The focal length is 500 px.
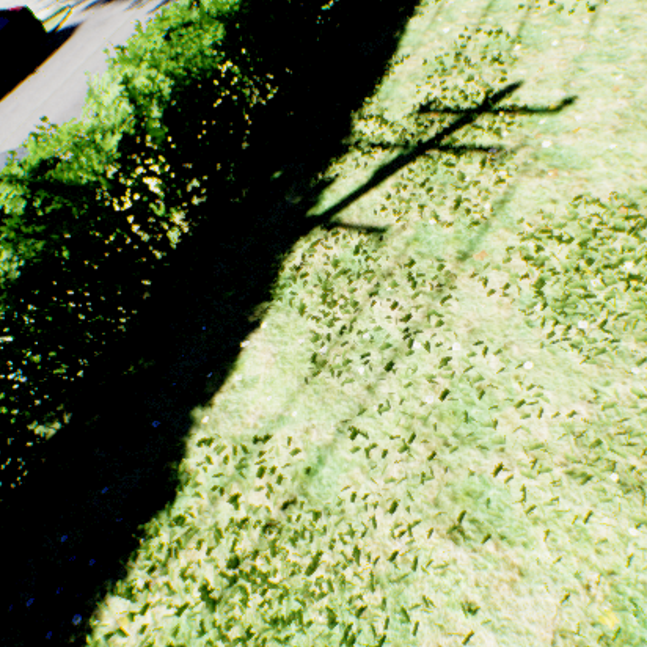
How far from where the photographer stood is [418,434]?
4.22 meters

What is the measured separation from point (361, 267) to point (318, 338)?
97 centimetres

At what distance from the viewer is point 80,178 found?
592 cm

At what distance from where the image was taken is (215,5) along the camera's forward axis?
274 inches

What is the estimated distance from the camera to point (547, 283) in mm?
4581

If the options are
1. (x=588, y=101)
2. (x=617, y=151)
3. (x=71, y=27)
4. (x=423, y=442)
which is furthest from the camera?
(x=71, y=27)

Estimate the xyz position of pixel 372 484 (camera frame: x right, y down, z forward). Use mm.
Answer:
(432, 1357, 4122)

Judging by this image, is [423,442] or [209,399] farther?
[209,399]

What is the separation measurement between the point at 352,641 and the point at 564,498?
1.83m

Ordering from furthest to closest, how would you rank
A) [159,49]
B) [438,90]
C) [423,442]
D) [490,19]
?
[490,19] > [438,90] > [159,49] > [423,442]

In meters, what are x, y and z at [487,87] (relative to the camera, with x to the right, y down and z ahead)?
(2.29, -3.22, 6.85)

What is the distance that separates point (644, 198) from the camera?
15.4 ft

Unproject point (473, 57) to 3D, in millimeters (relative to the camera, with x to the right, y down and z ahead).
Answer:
(2275, -3945, 7482)

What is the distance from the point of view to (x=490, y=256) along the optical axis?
506cm

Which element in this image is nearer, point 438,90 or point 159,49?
point 159,49

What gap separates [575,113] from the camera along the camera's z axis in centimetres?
583

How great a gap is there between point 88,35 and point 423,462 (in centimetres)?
1861

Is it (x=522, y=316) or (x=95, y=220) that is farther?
(x=95, y=220)

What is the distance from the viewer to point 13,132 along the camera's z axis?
552 inches

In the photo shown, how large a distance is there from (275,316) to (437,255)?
1949mm

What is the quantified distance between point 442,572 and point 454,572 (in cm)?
10

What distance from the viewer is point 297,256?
634 cm

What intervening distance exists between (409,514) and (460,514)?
426 millimetres
